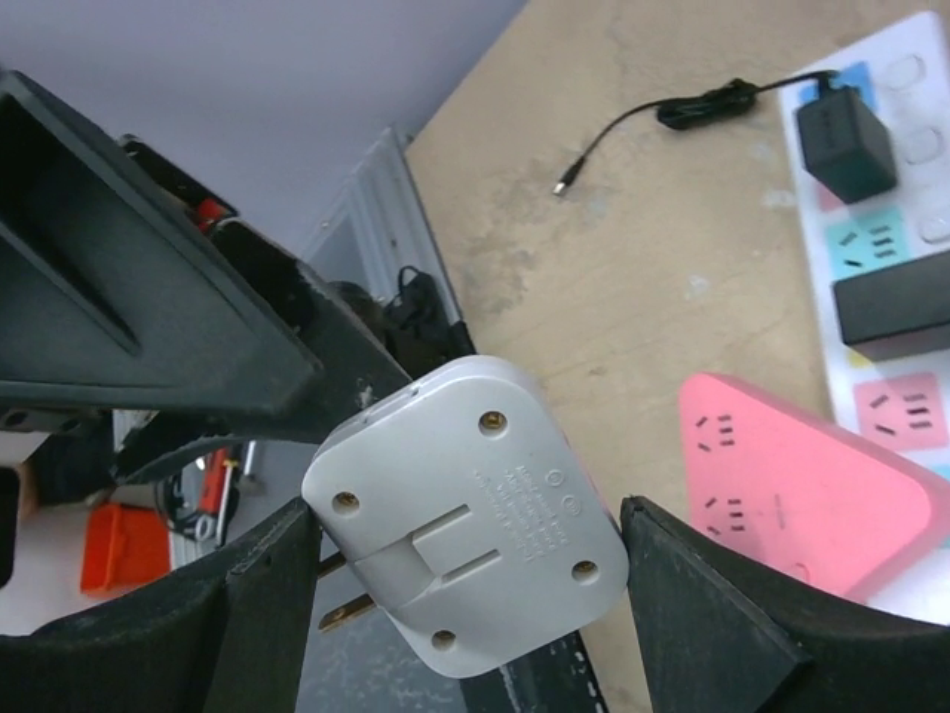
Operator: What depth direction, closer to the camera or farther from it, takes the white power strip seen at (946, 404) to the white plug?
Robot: Closer
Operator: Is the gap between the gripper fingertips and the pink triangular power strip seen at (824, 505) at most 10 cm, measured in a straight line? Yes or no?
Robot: No
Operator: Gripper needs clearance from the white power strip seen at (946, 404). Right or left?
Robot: Left
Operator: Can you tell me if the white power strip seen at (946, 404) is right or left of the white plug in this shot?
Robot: Right
